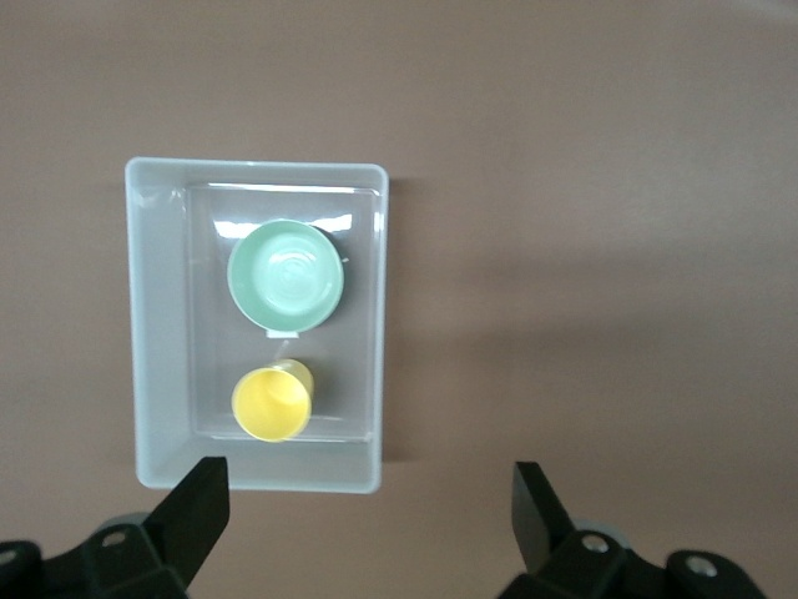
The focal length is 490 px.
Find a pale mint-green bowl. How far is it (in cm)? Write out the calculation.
Location: (283, 267)
Edge pixels: (227, 275), (342, 275)
Span in the image = 342 - 227 = 115 px
Physical span ≈ 12.5 cm
Depth = focal length * physical span / span in the image = 490 * 12.5 / 115 = 53.3 cm
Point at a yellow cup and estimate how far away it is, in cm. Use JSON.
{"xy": [272, 396], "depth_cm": 53.0}
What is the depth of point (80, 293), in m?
0.555
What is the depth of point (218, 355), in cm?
56.7
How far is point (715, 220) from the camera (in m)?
0.554
